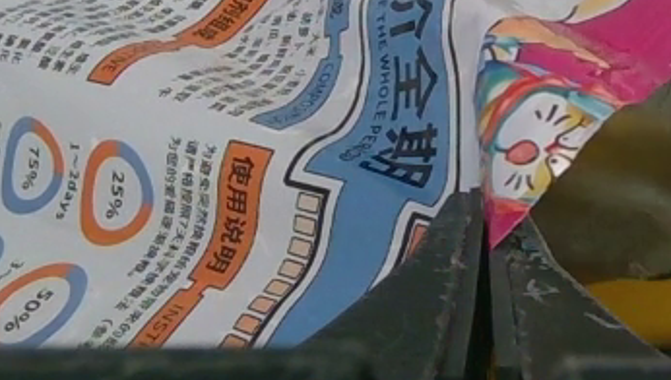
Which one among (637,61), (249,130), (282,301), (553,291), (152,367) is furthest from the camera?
(249,130)

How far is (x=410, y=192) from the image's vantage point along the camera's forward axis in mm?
157

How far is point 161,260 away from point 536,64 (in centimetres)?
10.3

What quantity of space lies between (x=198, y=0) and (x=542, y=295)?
0.548 ft

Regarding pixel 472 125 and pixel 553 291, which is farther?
pixel 472 125

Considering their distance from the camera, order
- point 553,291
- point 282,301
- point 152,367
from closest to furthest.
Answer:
point 152,367 → point 553,291 → point 282,301

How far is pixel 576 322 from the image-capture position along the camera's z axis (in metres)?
0.086

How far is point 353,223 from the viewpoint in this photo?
0.166 m

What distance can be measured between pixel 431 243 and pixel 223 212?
0.087 meters

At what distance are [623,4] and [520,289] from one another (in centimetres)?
8.7

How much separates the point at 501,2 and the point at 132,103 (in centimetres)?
10.5

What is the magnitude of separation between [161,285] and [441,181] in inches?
3.10

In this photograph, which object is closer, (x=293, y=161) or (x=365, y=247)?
(x=365, y=247)

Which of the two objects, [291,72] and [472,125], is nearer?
[472,125]

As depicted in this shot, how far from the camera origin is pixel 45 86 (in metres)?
0.245

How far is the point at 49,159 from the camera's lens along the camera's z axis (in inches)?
9.30

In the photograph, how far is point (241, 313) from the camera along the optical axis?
0.181 m

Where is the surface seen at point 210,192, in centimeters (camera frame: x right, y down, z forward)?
(-2.7, 0.0, 19.9)

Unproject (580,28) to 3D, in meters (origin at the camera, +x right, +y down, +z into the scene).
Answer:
(0.047, -0.031, 0.154)

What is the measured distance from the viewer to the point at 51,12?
25.8 centimetres

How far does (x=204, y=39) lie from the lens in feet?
0.742

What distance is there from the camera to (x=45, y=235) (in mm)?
229

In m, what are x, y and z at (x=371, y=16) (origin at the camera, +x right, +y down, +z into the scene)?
(0.008, -0.040, 0.192)
